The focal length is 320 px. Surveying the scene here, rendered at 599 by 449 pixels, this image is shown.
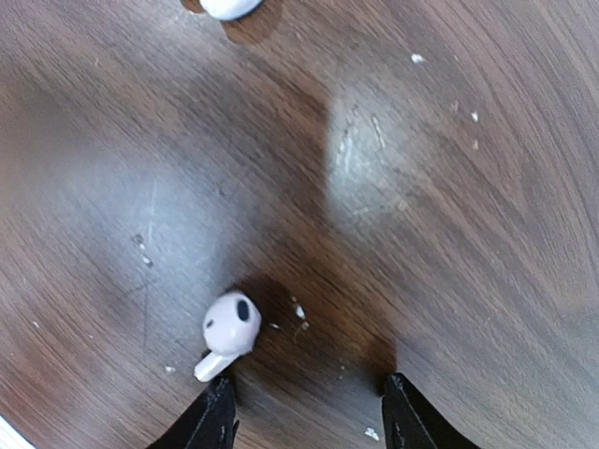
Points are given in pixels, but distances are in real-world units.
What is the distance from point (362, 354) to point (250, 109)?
7.6cm

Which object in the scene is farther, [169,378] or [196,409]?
[169,378]

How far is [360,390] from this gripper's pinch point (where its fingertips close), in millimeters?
17

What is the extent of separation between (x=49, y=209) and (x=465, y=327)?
13.8 cm

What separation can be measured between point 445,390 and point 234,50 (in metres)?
0.12

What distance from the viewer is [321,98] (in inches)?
2.87

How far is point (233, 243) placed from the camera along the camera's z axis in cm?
8.1

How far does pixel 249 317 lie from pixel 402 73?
72 mm

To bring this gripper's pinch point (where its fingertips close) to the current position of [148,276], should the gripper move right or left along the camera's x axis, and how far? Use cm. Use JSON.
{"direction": "left", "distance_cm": 4.7}

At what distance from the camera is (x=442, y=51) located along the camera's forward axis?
0.228 ft

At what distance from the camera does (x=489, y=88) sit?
0.235 feet

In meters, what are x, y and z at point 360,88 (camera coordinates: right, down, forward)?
(0.014, -0.033, 0.072)

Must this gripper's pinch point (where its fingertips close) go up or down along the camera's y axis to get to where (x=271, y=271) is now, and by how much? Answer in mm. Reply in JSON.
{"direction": "up", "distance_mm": 42}

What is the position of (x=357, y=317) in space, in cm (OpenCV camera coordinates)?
(1.5, 2.7, 8.6)

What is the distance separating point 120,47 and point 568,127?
13.6 centimetres

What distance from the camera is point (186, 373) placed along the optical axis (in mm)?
91

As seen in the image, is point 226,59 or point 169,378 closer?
point 226,59

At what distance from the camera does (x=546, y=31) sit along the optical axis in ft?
0.22

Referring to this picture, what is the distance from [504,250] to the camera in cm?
8.2

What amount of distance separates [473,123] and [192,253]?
83 mm

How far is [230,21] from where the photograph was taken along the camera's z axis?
6.8 centimetres

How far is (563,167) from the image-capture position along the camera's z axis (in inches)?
2.99

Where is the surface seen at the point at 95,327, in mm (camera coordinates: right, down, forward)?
(-71, 36, 88)

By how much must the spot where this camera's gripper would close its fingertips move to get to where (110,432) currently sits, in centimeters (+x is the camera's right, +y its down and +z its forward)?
(-8.8, 3.9, 0.9)
